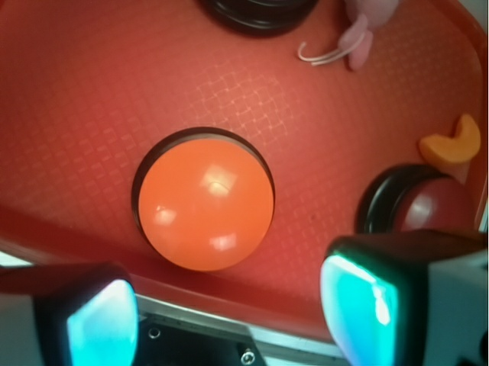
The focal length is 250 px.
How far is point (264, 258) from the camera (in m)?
0.173
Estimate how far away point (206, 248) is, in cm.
13.3
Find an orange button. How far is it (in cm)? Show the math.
Position in the image: (202, 206)
Edges: (203, 129), (203, 270)
Apparent size = 270 - 129 = 141 px
Actual size ≈ 7.7 cm
Distance = focal length * actual size / apparent size = 250 * 7.7 / 141 = 13.7 cm
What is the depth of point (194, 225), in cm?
13.1
